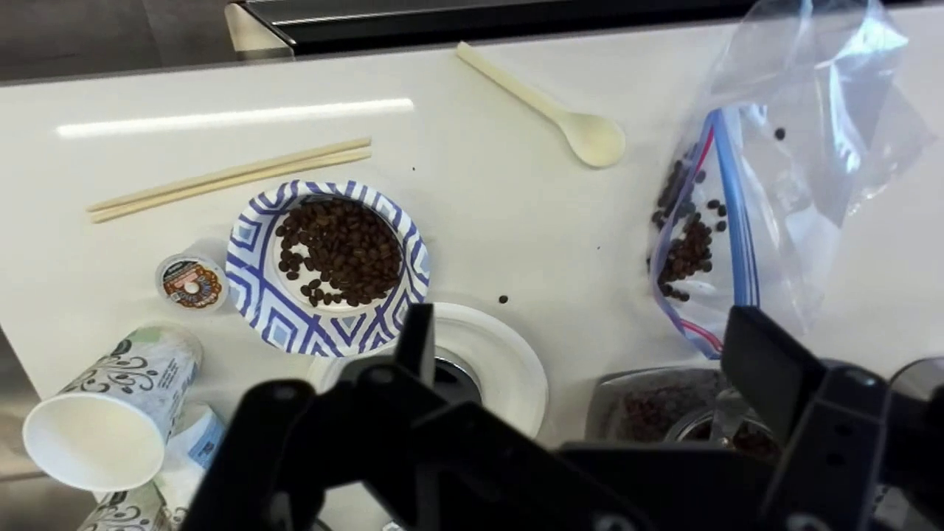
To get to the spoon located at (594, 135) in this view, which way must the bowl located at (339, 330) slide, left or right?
right
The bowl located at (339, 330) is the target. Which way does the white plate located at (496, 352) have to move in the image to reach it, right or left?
left
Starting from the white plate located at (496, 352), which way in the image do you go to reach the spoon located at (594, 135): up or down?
up
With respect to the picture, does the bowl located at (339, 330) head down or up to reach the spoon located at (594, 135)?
up
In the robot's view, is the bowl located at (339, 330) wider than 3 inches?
yes
